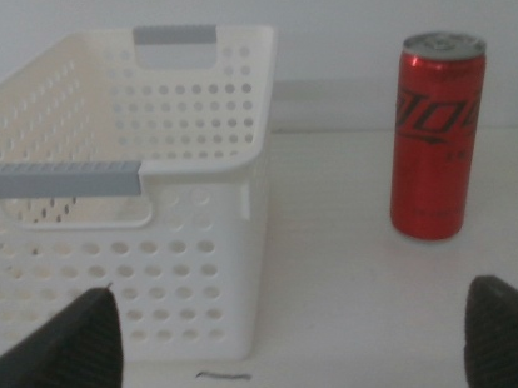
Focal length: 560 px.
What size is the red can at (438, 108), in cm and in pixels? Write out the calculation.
True size ≈ 15.1 cm
Edges: (429, 240), (444, 32)
Size in the image = √((444 - 429)² + (240 - 32)²) = 209 px
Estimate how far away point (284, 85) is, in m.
0.619
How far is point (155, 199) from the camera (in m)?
0.270
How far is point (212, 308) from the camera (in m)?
0.316
